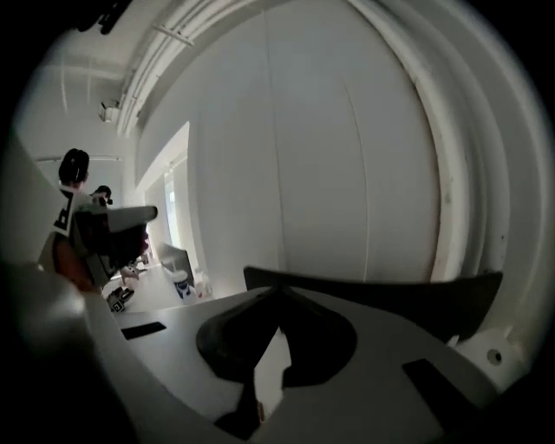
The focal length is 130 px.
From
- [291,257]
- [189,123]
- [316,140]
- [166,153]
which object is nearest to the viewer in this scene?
[316,140]

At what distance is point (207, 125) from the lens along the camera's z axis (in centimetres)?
55.6

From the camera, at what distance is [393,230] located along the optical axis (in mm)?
310

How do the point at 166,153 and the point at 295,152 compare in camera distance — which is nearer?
the point at 295,152

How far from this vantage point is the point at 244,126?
46.7 cm

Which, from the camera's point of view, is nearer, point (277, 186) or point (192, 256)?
point (277, 186)

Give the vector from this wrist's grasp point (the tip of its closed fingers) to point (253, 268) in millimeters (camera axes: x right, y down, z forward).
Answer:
(-68, 92, 271)

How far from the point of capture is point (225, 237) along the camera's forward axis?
576mm

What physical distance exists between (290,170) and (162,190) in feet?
4.949

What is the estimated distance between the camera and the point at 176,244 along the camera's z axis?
1.108 meters

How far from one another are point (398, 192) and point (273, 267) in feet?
1.603

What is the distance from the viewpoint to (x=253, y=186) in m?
0.484

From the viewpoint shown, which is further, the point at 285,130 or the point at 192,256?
the point at 192,256

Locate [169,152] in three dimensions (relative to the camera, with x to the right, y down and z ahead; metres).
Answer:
(-0.939, -0.588, 0.860)

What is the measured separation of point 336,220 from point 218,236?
51.4 cm

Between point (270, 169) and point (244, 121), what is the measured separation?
10.28 inches

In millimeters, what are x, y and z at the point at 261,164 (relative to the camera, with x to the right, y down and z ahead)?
(-63, -207, 460)

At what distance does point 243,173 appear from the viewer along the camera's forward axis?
0.497 metres

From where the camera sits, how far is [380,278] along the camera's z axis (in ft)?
1.099

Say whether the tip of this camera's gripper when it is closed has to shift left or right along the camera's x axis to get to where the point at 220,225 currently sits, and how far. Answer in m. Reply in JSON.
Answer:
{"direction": "left", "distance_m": 0.263}

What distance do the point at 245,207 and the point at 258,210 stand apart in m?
0.062

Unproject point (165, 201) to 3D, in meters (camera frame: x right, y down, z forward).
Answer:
(-1.203, -0.199, 1.129)

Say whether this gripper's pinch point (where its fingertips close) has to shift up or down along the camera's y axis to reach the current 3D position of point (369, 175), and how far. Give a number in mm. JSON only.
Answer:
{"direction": "up", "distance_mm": 182}

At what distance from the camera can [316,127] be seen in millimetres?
363

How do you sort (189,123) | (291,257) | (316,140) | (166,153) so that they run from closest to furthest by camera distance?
(316,140) → (291,257) → (189,123) → (166,153)

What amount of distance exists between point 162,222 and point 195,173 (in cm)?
111.6

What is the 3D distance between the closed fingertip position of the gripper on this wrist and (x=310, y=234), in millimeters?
333
